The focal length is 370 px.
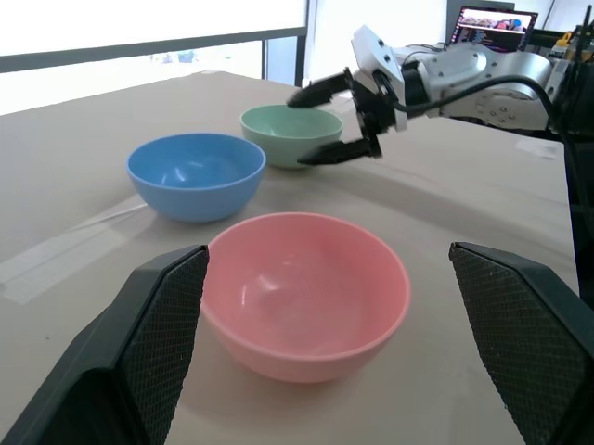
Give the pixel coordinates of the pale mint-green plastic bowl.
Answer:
(290,134)

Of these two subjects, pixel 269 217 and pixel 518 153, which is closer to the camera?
pixel 269 217

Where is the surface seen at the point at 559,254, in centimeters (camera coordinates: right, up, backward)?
(25.8, -2.9, -35.8)

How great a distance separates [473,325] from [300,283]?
20.2 centimetres

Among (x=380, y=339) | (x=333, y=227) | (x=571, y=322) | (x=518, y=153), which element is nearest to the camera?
(x=571, y=322)

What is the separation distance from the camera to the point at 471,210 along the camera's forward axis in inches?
16.26

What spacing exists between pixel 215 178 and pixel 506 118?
31.4 cm

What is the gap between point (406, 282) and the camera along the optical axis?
231 mm

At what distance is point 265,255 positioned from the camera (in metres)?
0.295

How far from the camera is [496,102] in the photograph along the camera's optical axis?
35.3cm

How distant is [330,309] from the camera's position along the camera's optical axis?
0.270 m

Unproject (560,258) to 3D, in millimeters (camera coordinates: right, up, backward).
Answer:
(256, -33, -354)

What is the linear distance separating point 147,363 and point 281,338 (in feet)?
0.624

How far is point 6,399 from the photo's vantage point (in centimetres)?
20.9

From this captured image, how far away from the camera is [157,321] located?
69mm

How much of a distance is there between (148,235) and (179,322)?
0.288 m

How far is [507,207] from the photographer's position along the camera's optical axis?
0.428 m

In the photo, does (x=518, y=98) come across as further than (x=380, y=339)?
Yes
